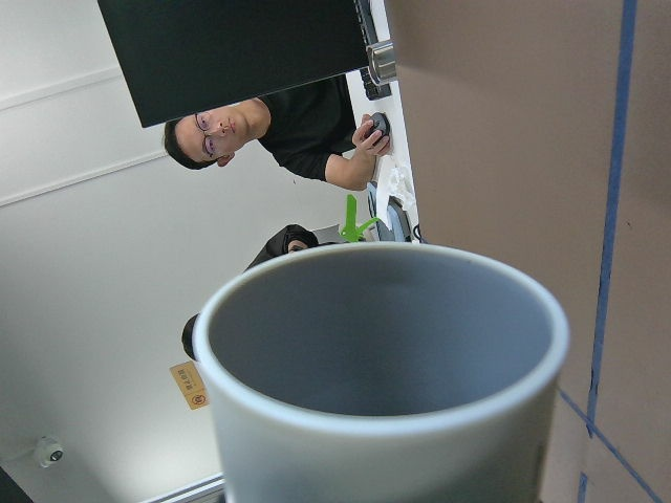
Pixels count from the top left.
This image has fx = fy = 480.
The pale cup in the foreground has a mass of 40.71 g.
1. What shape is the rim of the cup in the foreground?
The rim of the cup is round.
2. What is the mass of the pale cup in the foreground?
The pale cup has a mass of 40.71 g.
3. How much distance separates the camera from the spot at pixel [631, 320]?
36.9 cm
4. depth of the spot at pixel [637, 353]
37.6 cm
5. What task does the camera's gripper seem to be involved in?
Handling a cup
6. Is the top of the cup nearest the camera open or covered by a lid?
The top of the cup is open.
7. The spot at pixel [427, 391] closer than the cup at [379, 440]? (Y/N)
N
